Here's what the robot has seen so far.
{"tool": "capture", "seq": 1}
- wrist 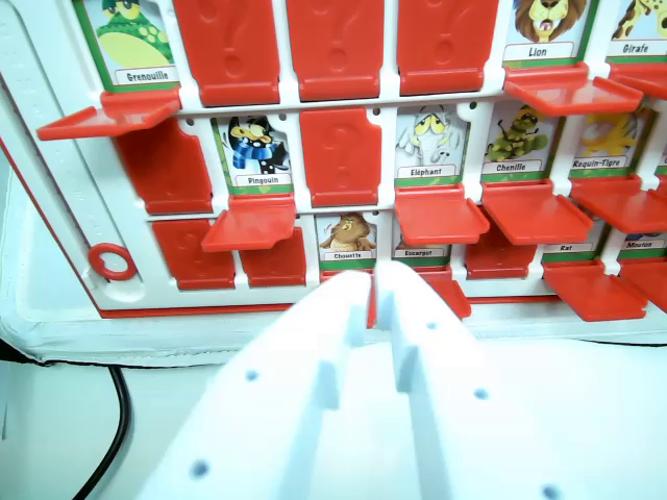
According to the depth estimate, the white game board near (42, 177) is 13.5 cm from the camera.
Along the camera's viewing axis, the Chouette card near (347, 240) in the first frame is 15.8 cm out.
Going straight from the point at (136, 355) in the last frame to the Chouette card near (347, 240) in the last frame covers 12.3 cm.
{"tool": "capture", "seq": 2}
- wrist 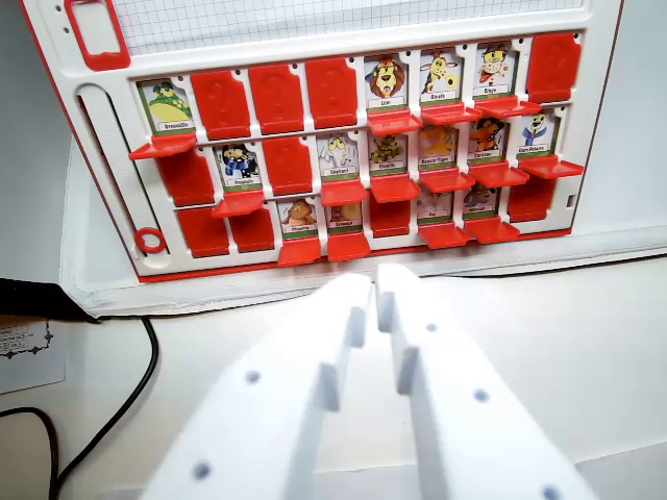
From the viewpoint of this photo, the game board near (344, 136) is 22.8 cm away.
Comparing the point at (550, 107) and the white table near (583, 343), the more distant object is the white table near (583, 343).
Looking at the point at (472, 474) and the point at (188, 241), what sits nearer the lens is the point at (472, 474).
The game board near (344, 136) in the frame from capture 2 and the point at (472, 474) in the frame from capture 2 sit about 20.5 cm from each other.
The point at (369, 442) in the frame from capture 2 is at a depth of 24.8 cm.
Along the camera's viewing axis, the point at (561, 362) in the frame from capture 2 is 25.8 cm out.
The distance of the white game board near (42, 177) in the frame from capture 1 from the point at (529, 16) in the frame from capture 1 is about 17.6 cm.
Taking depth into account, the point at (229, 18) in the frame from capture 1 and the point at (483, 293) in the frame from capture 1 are 14.4 cm apart.
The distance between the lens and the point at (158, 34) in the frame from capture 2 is 19.3 cm.
